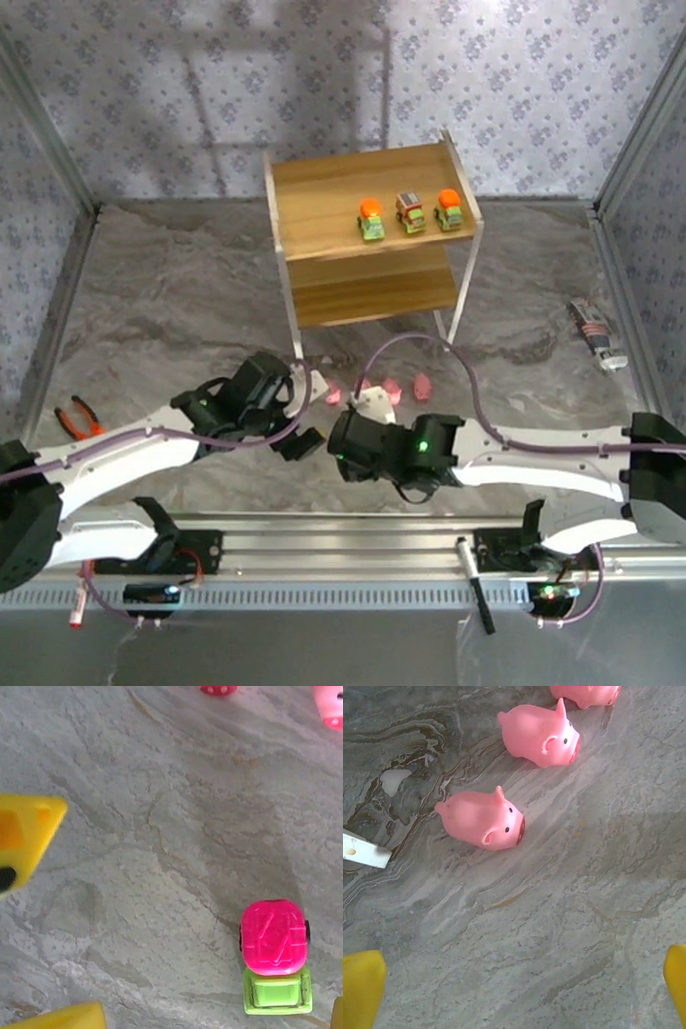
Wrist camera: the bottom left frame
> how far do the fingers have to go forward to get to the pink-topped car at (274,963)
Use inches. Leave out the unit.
1.8
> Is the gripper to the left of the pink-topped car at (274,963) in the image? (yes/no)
Yes.
